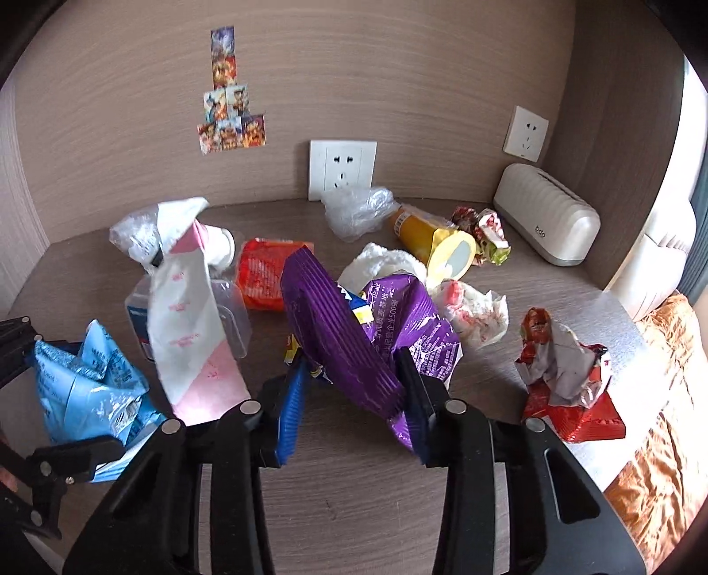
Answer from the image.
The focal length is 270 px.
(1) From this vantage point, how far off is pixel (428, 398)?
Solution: 83 millimetres
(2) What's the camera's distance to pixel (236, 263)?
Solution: 191 millimetres
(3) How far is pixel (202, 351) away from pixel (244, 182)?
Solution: 263 millimetres
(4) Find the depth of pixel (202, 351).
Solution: 128 millimetres
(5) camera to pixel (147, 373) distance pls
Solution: 155 millimetres
